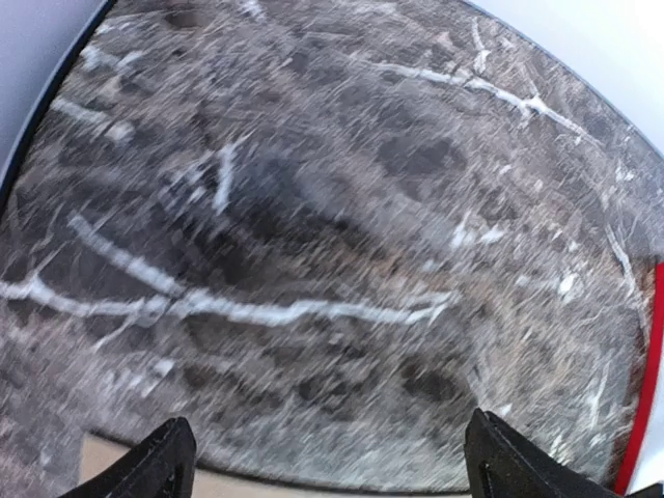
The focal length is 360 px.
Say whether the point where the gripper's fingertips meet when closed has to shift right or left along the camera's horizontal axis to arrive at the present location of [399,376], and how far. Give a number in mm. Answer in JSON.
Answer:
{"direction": "right", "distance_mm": 43}

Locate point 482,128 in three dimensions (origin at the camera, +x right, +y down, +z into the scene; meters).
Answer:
(0.121, -0.092, 0.240)

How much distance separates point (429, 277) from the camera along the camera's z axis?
0.210m

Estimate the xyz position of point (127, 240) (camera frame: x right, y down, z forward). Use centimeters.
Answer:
(-10.6, -0.5, 17.3)

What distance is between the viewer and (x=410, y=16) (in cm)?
24.4

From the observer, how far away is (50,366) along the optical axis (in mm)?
151

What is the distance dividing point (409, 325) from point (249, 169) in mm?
129

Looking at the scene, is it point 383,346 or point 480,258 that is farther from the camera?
point 480,258

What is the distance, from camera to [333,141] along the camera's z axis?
20.9 centimetres

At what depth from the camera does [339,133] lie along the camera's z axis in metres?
0.211

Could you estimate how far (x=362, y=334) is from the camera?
195 mm

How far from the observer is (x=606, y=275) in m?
0.256

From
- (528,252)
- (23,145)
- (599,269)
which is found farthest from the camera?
(599,269)

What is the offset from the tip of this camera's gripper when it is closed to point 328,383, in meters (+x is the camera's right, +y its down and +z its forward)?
(0.001, 0.020, 0.094)

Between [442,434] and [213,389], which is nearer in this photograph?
[213,389]

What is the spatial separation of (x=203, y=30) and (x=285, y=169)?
120 mm

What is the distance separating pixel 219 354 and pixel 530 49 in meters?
0.382

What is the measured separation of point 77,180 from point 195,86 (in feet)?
0.299

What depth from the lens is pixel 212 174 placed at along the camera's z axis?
7.46 inches

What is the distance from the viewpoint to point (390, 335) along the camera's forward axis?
199mm

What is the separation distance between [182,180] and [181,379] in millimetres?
108

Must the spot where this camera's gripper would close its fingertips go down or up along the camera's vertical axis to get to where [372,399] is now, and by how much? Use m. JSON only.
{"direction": "down", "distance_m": 0.032}

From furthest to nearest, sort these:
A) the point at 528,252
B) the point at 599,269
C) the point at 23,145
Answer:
the point at 599,269
the point at 528,252
the point at 23,145

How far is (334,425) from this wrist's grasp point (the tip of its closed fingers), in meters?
0.102

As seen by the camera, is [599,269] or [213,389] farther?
[599,269]

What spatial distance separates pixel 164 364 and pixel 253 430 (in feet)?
0.194

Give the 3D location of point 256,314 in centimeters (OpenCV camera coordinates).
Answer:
(-3.5, 3.4, 18.4)
